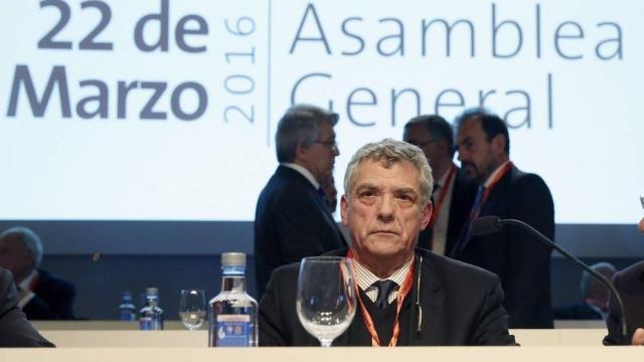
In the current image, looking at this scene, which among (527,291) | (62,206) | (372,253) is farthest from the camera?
(62,206)

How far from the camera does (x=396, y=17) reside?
468 inches

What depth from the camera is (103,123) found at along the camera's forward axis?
11.6m

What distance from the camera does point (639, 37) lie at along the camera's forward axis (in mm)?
11906

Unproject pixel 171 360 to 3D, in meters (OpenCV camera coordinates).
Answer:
(-0.24, 0.29, 3.60)

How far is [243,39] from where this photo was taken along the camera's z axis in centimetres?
1181

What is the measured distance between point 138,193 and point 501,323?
19.7 feet

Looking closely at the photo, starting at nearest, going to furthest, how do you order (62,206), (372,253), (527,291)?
1. (372,253)
2. (527,291)
3. (62,206)

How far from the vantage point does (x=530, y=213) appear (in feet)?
32.5

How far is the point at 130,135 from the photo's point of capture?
457 inches

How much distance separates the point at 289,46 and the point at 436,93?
801 mm

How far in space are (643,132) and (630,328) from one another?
17.9 feet

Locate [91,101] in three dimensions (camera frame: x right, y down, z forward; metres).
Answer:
(-1.18, -0.41, 11.60)

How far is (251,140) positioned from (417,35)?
104 cm

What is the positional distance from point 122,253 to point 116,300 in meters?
0.30

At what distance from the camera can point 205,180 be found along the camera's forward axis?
11670 millimetres

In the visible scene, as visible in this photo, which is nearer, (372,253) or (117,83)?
(372,253)

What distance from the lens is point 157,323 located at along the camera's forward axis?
986cm

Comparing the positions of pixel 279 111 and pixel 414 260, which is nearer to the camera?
pixel 414 260

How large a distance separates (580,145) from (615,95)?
33 cm

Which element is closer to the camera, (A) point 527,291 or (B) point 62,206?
(A) point 527,291

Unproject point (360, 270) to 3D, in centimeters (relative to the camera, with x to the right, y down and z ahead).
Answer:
(10, 24, 603)

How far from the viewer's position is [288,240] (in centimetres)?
934
